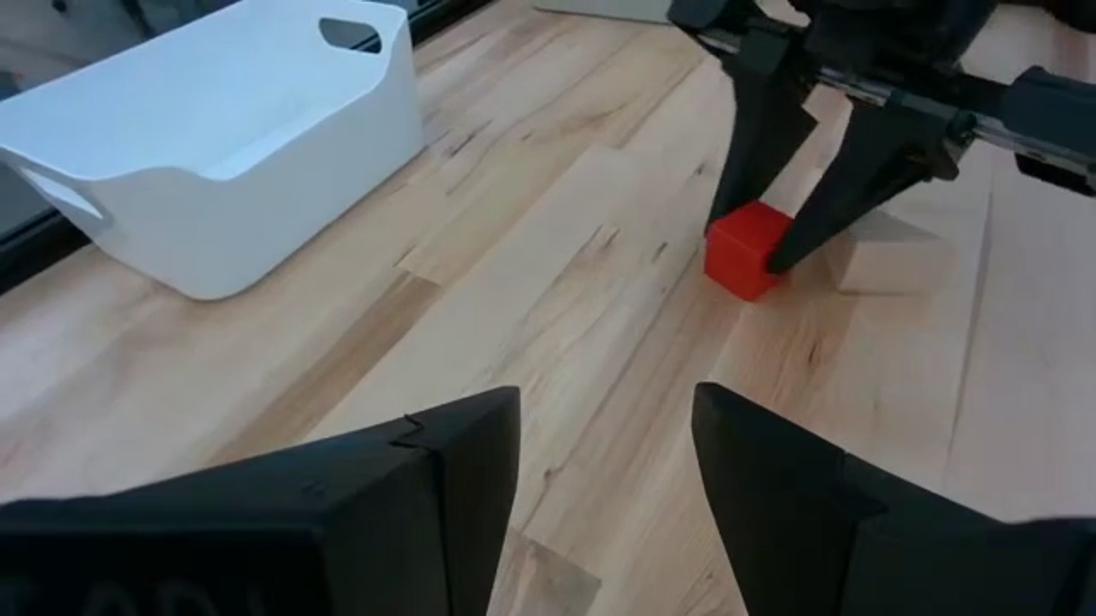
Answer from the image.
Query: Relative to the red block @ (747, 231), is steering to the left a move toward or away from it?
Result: away from
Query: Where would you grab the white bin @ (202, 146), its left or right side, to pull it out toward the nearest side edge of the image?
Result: left
